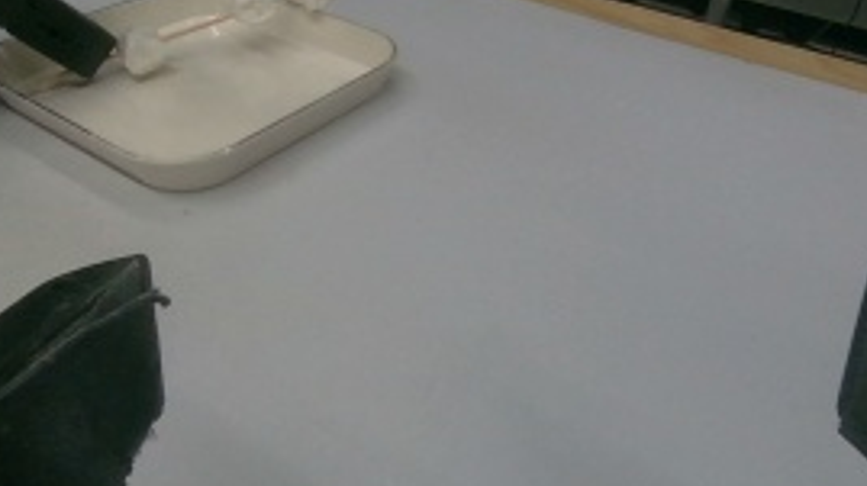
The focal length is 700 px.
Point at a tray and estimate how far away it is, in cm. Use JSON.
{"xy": [256, 82], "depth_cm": 34.2}
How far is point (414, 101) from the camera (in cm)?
33.9
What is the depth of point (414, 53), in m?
0.380
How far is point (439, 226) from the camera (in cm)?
26.3
